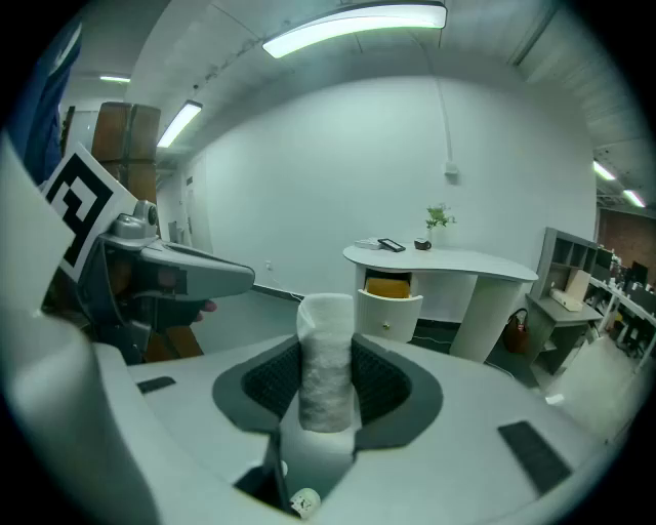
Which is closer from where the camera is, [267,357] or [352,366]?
[267,357]

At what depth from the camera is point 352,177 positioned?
3.796 feet

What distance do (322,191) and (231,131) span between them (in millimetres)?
1634

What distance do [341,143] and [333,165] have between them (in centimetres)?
20.4

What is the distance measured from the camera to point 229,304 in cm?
168.7

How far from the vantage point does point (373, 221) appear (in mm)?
1197

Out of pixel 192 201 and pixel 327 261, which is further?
pixel 192 201

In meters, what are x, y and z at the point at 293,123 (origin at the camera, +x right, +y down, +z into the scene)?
(-0.320, -1.320, 1.181)

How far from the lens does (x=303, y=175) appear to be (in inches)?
51.41

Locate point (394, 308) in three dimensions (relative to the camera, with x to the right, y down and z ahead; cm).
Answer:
(24.0, 16.9, 51.6)

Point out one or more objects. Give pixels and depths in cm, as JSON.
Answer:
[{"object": "small white roll", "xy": [328, 364], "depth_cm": 8.4}]

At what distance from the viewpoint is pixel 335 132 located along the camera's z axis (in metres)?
1.08

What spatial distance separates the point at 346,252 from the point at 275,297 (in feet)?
4.35

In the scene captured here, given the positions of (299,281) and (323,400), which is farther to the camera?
(299,281)

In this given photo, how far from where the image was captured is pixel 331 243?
4.575 ft

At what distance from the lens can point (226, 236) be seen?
1995 mm

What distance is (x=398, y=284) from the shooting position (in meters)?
0.81

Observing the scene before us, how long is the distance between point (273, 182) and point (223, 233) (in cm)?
117.1
